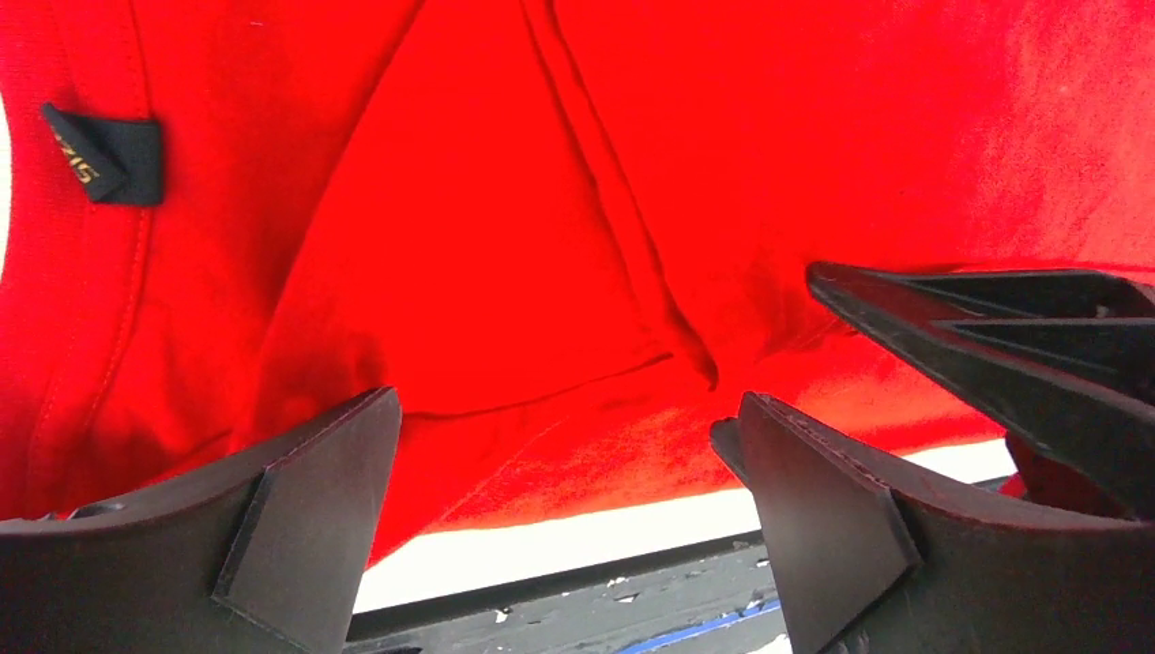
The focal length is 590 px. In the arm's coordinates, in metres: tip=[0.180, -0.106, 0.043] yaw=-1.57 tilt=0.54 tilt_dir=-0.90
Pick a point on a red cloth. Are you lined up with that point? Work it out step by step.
Red cloth: pixel (545, 245)
Spot straight below the gripper: (528, 351)
Offset right in the picture ~ 0.008 m
Offset up in the picture ~ 0.030 m
Picture right, in the arm's axes = (cos(yaw), sin(yaw)) = (cos(-1.57), sin(-1.57)) = (0.001, -1.000)
Picture up, in the arm's axes = (-sin(yaw), cos(yaw)) = (1.000, 0.001)
Move = offset right * picture right + offset up * picture up = 0.008 * (0.001, -1.000) + 0.030 * (1.000, 0.001) = (0.030, -0.008) m
Target = tip + move = (0.180, -0.106) + (0.030, -0.008) = (0.210, -0.114) m
Length of the move = sqrt(0.030**2 + (-0.008)**2) = 0.031 m
Lined up (within 0.02 m)? 0.031 >= 0.02, so no
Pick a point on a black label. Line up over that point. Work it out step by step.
Black label: pixel (102, 154)
Spot straight below the gripper: (528, 351)
Offset right in the picture ~ -0.081 m
Offset up in the picture ~ 0.063 m
Picture right, in the arm's axes = (cos(yaw), sin(yaw)) = (cos(-1.57), sin(-1.57)) = (0.001, -1.000)
Picture up, in the arm's axes = (-sin(yaw), cos(yaw)) = (1.000, 0.001)
Move = offset right * picture right + offset up * picture up = -0.081 * (0.001, -1.000) + 0.063 * (1.000, 0.001) = (0.063, 0.081) m
Target = tip + move = (0.180, -0.106) + (0.063, 0.081) = (0.243, -0.025) m
Length of the move = sqrt(0.063**2 + 0.081**2) = 0.103 m
Lined up before moving (within 0.02 m)? 0.103 >= 0.02, so no
